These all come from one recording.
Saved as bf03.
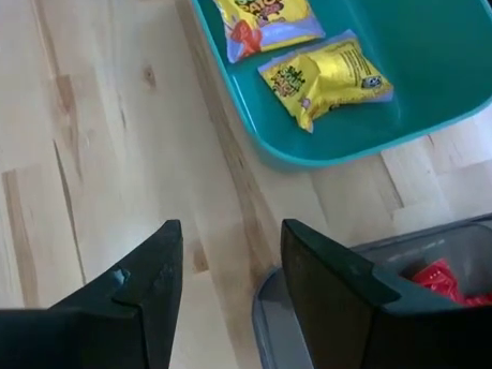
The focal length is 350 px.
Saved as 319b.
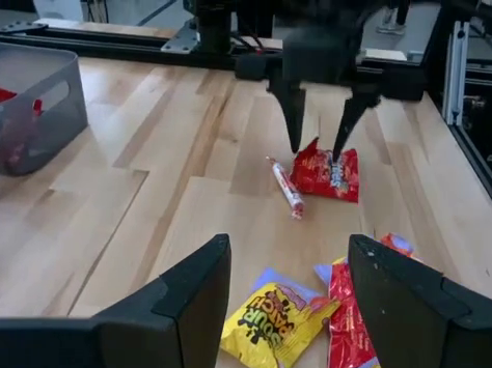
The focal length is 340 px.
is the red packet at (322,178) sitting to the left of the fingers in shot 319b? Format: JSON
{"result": false}
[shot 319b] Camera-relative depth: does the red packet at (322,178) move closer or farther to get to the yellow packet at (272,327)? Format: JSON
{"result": "closer"}
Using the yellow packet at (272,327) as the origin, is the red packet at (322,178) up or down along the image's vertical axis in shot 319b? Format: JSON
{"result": "up"}
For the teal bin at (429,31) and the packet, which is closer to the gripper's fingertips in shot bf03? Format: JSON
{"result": "packet"}
